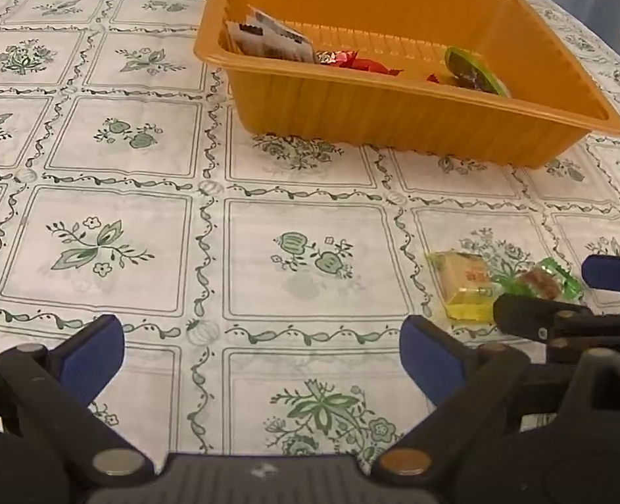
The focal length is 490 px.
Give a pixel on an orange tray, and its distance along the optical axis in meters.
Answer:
(382,116), 0.267 meters

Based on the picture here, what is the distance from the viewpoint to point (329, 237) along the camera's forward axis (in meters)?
0.24

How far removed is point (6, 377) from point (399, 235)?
0.20 meters

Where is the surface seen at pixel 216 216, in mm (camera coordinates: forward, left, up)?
(235, 45, 17)

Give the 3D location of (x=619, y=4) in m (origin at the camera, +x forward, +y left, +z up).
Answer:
(0.782, -0.670, 0.489)

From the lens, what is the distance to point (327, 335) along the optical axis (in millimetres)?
203

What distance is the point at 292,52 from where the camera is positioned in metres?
0.23

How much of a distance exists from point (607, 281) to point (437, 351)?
0.16 m

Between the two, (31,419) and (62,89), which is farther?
(62,89)

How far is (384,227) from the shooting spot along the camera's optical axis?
0.25 meters

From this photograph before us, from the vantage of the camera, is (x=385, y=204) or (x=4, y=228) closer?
(x=4, y=228)

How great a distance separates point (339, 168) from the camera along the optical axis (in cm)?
27.6

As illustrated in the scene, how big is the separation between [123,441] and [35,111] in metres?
0.27

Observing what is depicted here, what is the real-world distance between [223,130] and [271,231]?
8.2 centimetres

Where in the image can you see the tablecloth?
(79, 208)

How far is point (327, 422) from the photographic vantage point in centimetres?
17.8

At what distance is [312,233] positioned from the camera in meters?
0.24

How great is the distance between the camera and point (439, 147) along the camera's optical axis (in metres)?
0.29

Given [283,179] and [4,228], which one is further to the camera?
[283,179]
